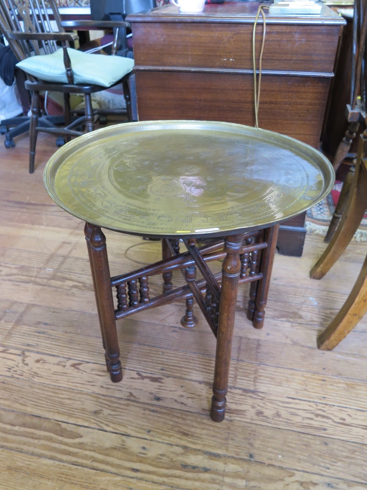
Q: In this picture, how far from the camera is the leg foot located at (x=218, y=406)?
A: 1.32 m
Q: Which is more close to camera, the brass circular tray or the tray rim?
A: the brass circular tray
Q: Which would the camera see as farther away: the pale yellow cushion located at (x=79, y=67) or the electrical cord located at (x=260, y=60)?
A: the pale yellow cushion
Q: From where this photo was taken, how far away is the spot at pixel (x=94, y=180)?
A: 1.24 m
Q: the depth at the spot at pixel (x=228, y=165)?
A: 1.28 m
